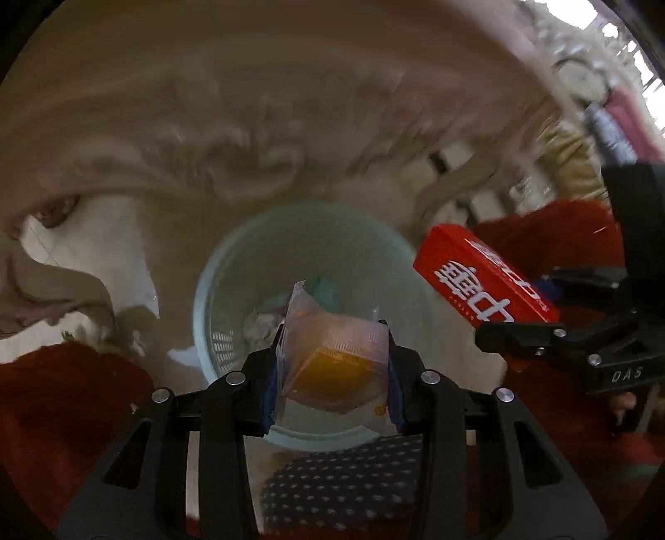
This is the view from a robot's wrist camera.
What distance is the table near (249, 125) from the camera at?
128mm.

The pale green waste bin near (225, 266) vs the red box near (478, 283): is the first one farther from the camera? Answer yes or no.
Yes.

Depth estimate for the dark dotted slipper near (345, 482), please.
203mm.

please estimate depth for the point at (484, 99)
177mm.

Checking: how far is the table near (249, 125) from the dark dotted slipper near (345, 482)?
328mm.

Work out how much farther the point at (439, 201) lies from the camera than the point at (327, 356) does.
389mm.

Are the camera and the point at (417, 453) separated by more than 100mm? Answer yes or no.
Yes.

